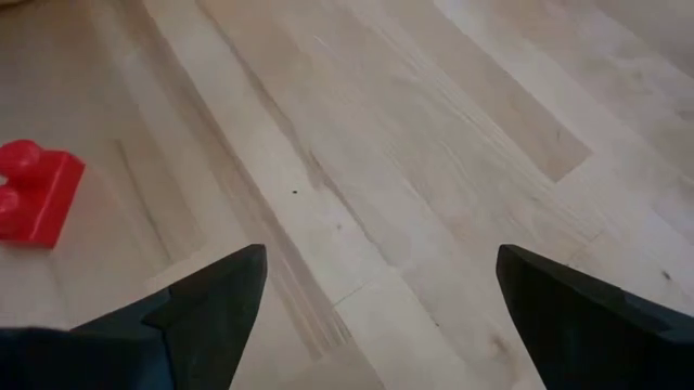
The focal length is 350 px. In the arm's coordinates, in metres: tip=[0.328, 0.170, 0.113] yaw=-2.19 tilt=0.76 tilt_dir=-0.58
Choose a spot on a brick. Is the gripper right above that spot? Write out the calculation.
Brick: pixel (31, 189)
Going straight down, the gripper lands at: (373, 302)
Gap right in the image: about -0.213 m
Gap up in the image: about 0.062 m
Image right, in the arm's axes = (cos(yaw), sin(yaw)) = (cos(-2.19), sin(-2.19)) = (-0.580, -0.814)
Image up, in the arm's axes = (-sin(yaw), cos(yaw)) = (0.814, -0.580)
Move = gap right * image right + gap up * image up = -0.213 * (-0.580, -0.814) + 0.062 * (0.814, -0.580) = (0.174, 0.137) m
Goal = tip + move = (0.328, 0.170) + (0.174, 0.137) = (0.502, 0.307) m
Distance to move = sqrt(0.174^2 + 0.137^2) = 0.221 m
Lined up (within 0.02 m)? 0.221 >= 0.02, so no
